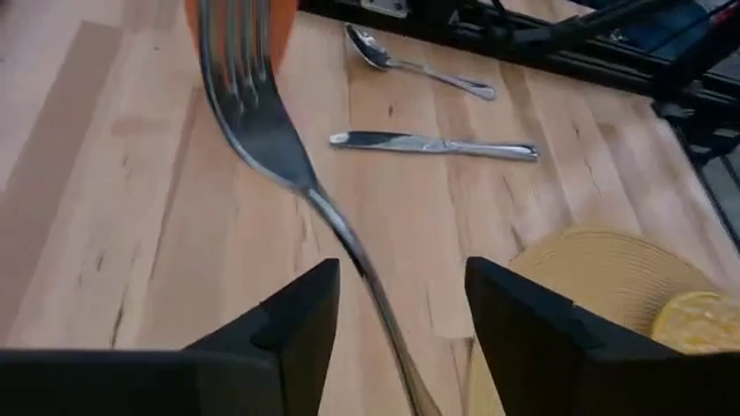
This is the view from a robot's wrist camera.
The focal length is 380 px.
Q: how far away is the point at (335, 239) from the camera in this shot
Report lengths in cm.
A: about 27.7 centimeters
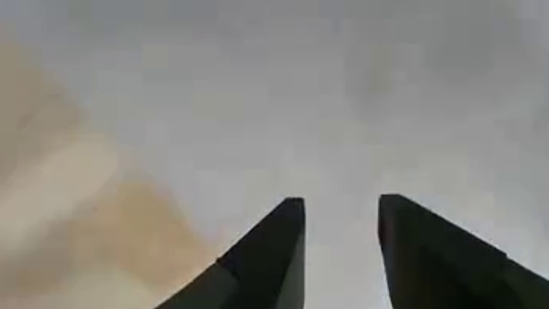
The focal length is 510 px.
Q: how far away is the point at (159, 262) from the camera in this shot
Report lengths in cm.
A: about 17.8 centimeters
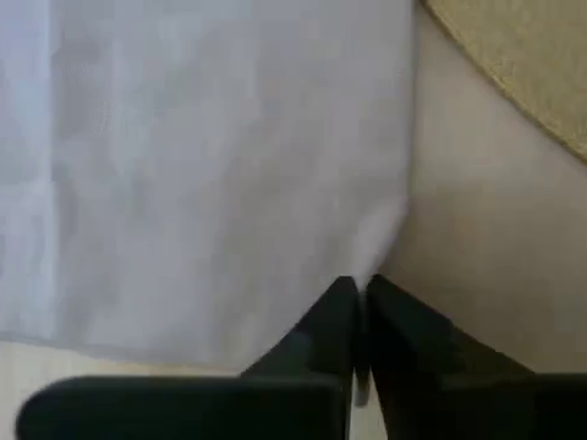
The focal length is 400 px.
Q: how far away is the point at (47, 150) from the camera in this shot
Report lengths in cm.
A: about 13.9 centimeters
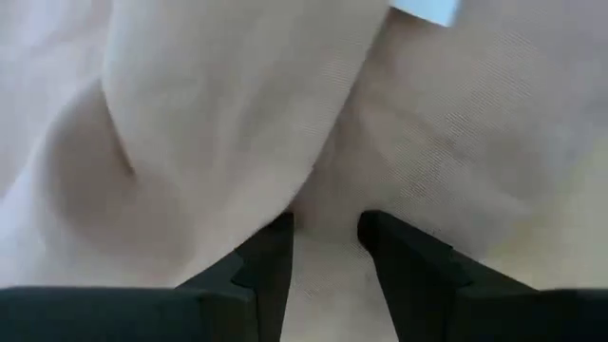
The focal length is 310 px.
Q: how far away is the napkin at pixel (323, 205) from the camera in this shot
Report lengths in cm.
A: about 10.5 centimeters
